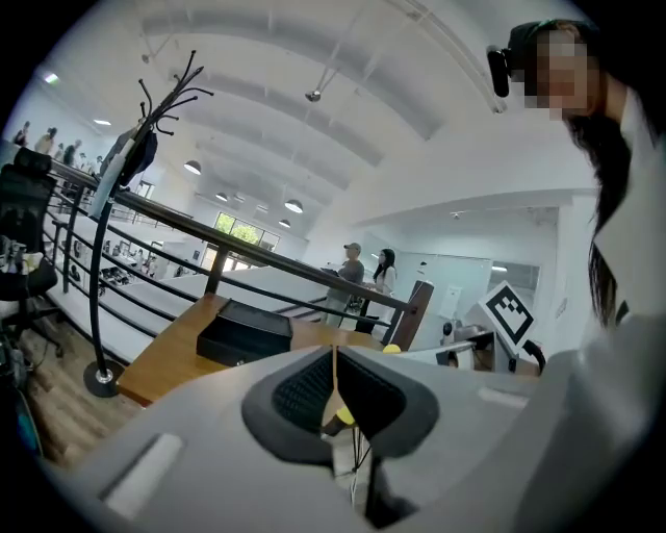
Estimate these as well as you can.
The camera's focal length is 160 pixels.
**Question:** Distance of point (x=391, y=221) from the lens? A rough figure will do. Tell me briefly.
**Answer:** About 238 cm from the camera.

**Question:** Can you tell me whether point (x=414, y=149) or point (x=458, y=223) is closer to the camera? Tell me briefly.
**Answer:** Should be point (x=414, y=149).

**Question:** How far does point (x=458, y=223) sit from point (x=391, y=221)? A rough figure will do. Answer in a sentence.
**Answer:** It comes to 148 cm.

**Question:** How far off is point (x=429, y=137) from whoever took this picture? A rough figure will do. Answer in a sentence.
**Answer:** It's 179 cm away.

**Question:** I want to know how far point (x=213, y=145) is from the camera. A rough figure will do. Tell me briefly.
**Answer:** Maybe 325 cm.

